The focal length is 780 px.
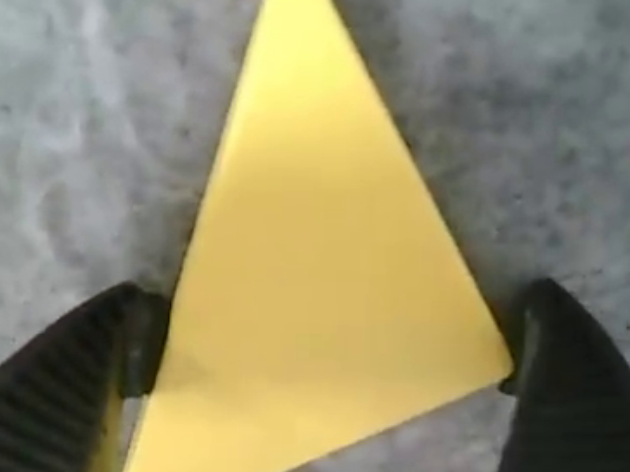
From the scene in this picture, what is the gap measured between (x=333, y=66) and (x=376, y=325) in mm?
38

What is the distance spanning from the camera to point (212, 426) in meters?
0.119

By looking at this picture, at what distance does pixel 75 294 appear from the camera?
11.1cm

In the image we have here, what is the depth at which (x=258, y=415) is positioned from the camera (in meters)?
0.118

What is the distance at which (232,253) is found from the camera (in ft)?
0.342

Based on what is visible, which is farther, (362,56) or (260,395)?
(260,395)

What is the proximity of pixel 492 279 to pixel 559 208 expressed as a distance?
1.3 centimetres

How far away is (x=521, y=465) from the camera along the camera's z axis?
0.088 m

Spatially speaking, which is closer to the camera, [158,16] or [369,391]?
[158,16]

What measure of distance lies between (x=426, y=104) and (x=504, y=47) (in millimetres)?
11

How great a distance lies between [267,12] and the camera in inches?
3.51

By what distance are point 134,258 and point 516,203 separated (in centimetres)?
5.3

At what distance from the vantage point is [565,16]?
0.094 metres

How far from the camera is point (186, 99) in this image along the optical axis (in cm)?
9.6

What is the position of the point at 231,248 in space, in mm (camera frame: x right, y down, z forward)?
(-11, 2, 104)

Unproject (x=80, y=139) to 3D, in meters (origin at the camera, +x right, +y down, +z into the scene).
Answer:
(-0.030, -0.012, 0.098)

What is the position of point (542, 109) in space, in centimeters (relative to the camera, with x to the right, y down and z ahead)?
(2.9, -1.6, 10.0)

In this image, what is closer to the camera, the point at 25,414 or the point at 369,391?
the point at 25,414

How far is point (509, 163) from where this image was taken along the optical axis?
0.341 feet

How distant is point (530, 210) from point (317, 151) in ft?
0.103

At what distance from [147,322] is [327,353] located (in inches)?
1.01
